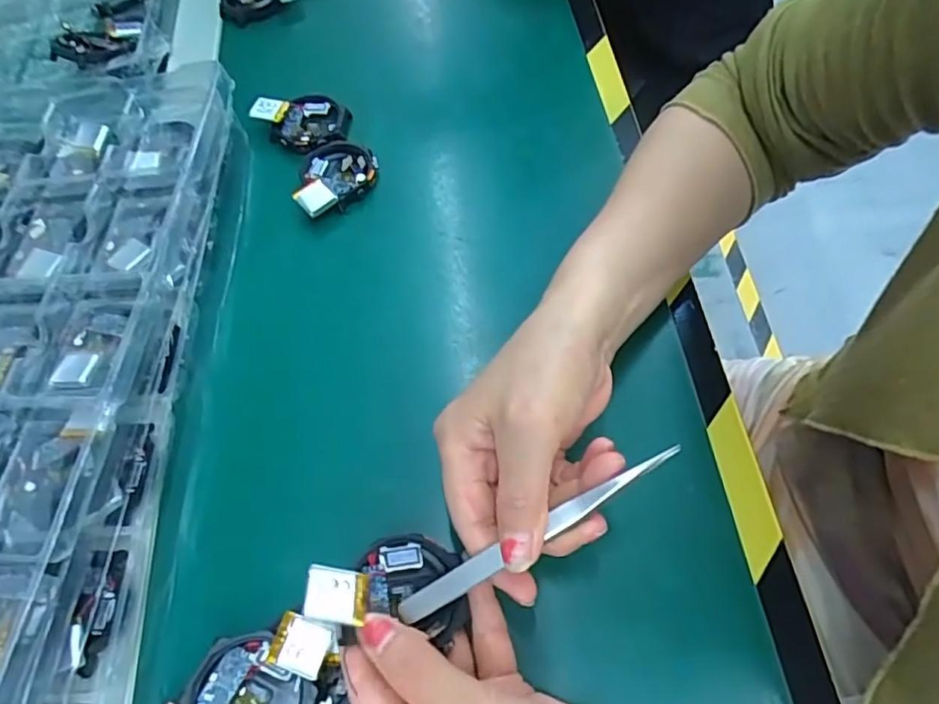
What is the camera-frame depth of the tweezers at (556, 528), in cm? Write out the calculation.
Opposite edges: (398, 618), (678, 445)
Actual size parallel to the image plane ≈ 13.2 cm
Size in pixels = √((678 − 398)² + (618 − 445)²) = 329 px
Focal length ≈ 590 px
Depth = focal length × actual size / size in pixels = 590 × 13.2 / 329 = 23.7 cm
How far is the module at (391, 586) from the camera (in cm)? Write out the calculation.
Opposite edges: (358, 561), (469, 627)
Actual size parallel to the image plane ≈ 5.1 cm
Size in pixels = √((469 − 358)² + (627 − 561)²) = 129 px
Depth = focal length × actual size / size in pixels = 590 × 5.1 / 129 = 23.3 cm
